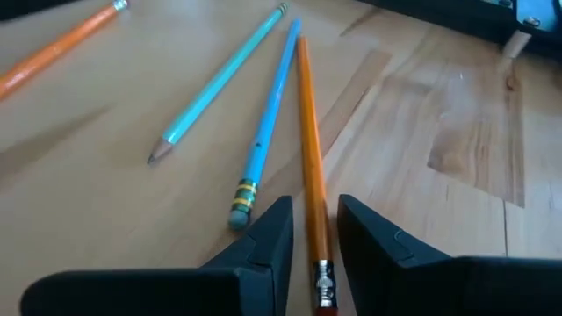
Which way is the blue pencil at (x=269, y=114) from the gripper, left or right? It's left for the blue pencil at (x=269, y=114).
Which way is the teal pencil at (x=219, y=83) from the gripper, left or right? It's left for the teal pencil at (x=219, y=83).
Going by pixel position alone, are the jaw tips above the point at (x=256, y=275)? Yes.
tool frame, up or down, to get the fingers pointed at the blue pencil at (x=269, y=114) Shift up.
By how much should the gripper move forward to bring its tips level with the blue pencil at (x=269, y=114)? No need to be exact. The blue pencil at (x=269, y=114): 4 centimetres.
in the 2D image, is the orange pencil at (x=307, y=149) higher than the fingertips Yes.
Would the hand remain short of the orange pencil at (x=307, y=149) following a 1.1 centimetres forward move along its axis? Yes
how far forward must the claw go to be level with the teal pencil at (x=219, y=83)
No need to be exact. Something like 6 centimetres.
